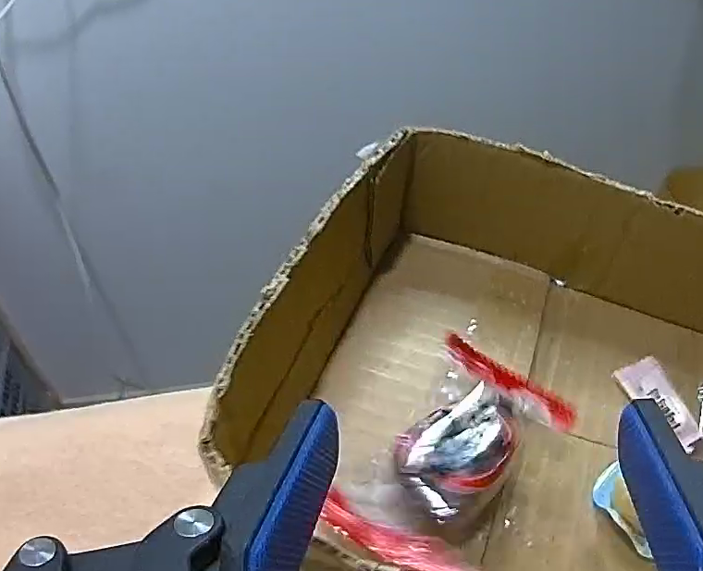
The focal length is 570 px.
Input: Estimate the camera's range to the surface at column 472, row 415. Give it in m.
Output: The depth is 0.174 m.
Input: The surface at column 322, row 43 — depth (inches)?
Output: Its depth is about 20.1 in.
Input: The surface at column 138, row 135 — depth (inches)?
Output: About 21.5 in.
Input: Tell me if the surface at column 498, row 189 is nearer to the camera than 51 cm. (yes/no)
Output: yes
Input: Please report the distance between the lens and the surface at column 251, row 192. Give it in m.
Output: 0.631 m, roughly.
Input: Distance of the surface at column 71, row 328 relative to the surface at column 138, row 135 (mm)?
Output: My estimate is 341 mm.
